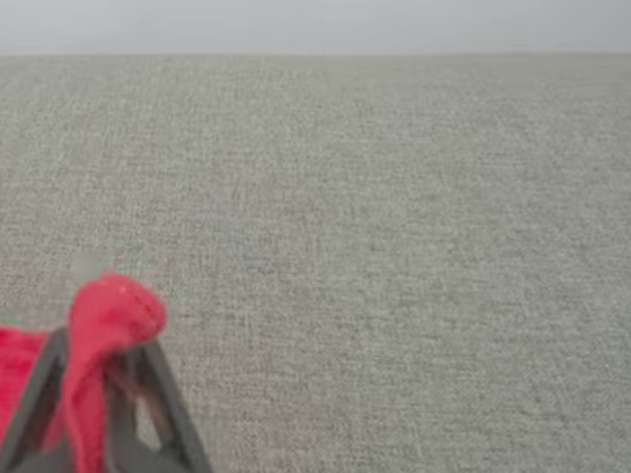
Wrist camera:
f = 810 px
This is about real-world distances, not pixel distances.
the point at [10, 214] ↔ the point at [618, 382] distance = 161mm
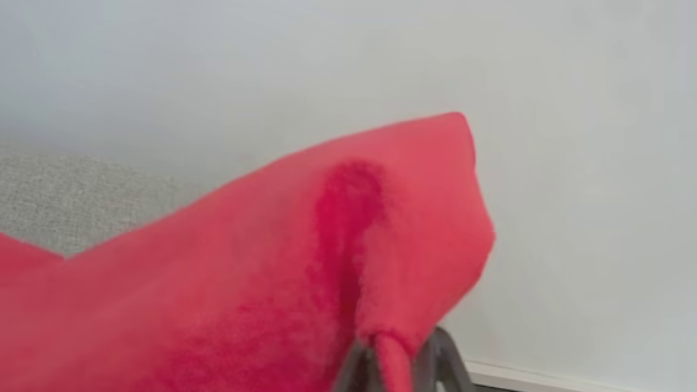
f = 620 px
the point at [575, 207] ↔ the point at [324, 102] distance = 204mm
